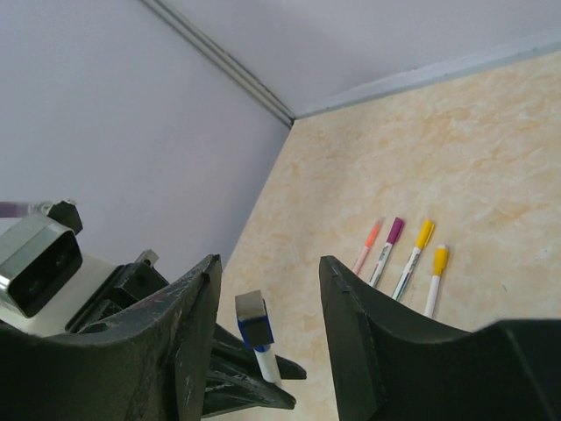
Prompt: How far are the tips of the gripper jaws from the pen at (427, 228)? Tell me briefly.
Response: Right now, the pen at (427, 228) is 37.6 centimetres from the gripper tips.

